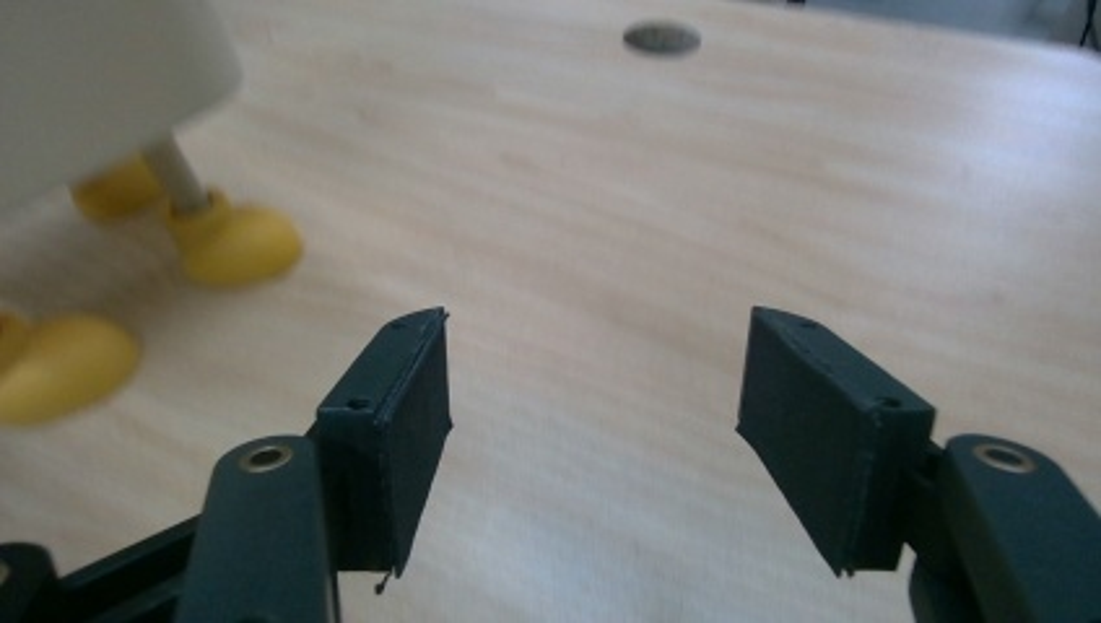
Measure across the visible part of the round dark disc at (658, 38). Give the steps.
Actual span ~ 4.7 cm
Edge pixels: (624, 38), (699, 38)
Span in the image = 699 - 624 = 75 px
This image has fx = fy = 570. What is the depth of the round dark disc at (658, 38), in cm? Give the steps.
Distance = focal length * actual span / span in the image = 570 * 4.7 / 75 = 35.7 cm
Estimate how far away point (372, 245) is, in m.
0.24
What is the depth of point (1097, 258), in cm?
22.4
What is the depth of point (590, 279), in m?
0.22
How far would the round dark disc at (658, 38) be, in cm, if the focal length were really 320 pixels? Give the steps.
Distance = focal length * actual span / span in the image = 320 * 4.7 / 75 = 20.1 cm
